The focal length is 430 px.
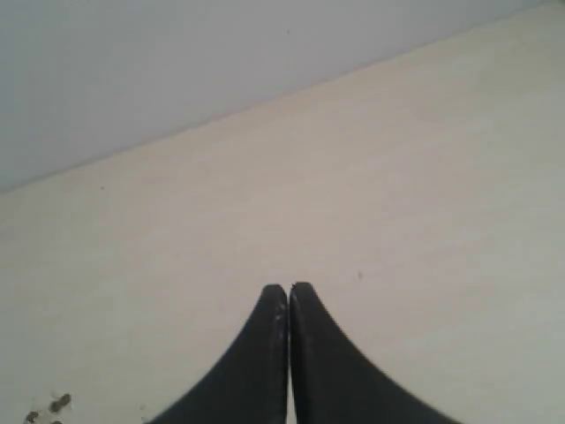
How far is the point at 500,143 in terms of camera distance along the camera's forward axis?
0.426 meters

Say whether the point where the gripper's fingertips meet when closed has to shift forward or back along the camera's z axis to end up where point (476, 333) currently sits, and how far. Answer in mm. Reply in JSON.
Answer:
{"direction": "forward", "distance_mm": 181}

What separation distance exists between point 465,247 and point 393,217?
65 millimetres

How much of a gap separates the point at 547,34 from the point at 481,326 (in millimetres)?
404

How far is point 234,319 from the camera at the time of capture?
35.3 cm

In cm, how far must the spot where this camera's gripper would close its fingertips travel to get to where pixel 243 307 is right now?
24.8

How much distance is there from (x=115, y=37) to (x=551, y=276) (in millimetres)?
457

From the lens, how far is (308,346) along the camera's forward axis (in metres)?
0.088

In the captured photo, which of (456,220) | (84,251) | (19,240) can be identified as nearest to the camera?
(456,220)

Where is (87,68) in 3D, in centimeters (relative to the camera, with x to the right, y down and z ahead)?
(-21.1, -13.8, 48.1)

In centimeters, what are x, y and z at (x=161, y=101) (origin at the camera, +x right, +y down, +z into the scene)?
(-14.3, -11.2, 52.5)

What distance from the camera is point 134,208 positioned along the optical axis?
1.576 ft

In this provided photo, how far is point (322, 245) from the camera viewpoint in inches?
15.14

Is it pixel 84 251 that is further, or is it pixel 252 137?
pixel 252 137

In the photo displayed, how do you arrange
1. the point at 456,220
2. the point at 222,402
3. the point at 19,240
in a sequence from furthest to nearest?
the point at 19,240, the point at 456,220, the point at 222,402

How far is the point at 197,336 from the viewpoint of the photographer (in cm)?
35.1

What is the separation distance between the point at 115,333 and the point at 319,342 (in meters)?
0.333

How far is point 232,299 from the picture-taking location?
367 millimetres

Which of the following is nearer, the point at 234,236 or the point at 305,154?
the point at 234,236

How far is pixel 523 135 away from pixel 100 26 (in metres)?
0.438

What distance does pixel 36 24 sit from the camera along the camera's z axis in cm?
43.9

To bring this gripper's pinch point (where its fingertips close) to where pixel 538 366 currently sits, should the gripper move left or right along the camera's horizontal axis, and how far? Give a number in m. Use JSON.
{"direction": "right", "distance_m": 0.162}

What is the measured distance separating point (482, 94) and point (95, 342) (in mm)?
458

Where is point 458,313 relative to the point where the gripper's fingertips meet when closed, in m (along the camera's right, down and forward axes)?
(0.126, 0.051, 0.194)

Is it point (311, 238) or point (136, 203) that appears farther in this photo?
point (136, 203)

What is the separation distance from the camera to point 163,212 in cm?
46.5

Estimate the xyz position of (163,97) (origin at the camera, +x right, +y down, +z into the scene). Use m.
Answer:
(-0.140, -0.116, 0.522)
